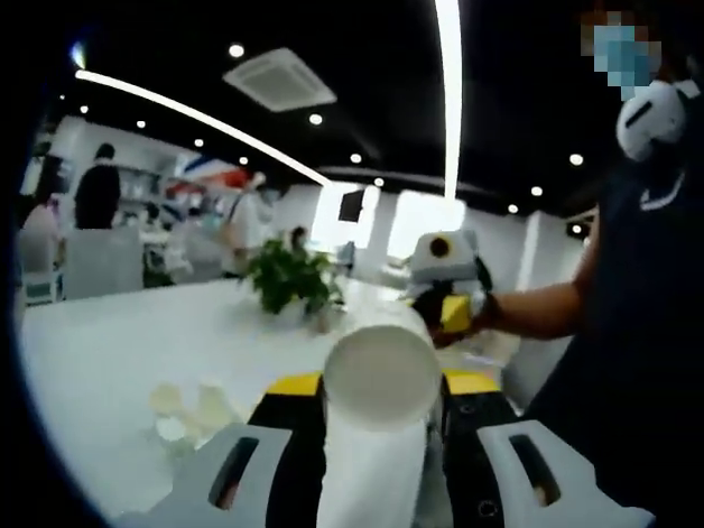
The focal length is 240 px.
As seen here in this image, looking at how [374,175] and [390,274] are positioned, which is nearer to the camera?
[390,274]

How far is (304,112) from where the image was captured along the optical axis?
3.122 meters

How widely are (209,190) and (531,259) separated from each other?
7.029 metres

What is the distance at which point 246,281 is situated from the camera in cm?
134.2

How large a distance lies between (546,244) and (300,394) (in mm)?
5147

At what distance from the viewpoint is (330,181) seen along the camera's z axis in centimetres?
615.0

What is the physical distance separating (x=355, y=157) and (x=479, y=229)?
10.077 feet

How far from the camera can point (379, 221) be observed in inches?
224.19

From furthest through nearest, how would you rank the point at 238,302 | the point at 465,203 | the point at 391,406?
1. the point at 465,203
2. the point at 238,302
3. the point at 391,406

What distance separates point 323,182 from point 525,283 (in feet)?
17.735

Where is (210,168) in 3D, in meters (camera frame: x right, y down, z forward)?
(-3.352, -2.211, 4.536)

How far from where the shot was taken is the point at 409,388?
9.2cm

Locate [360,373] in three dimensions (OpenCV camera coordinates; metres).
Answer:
(0.003, 0.048, 0.097)

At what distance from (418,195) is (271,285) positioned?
5151mm

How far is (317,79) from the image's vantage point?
164.1 cm

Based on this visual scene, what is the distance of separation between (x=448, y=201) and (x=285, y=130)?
376.5 cm

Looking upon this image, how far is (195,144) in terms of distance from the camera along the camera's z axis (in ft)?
12.936

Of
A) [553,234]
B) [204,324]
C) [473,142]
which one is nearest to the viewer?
[204,324]

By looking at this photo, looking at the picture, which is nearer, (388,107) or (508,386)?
(508,386)

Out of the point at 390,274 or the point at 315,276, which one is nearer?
the point at 315,276

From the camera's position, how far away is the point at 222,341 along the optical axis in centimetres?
63.1

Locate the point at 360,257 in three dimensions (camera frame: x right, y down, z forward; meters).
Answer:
(0.207, -0.164, 5.847)

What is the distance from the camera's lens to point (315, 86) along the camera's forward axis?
1761mm
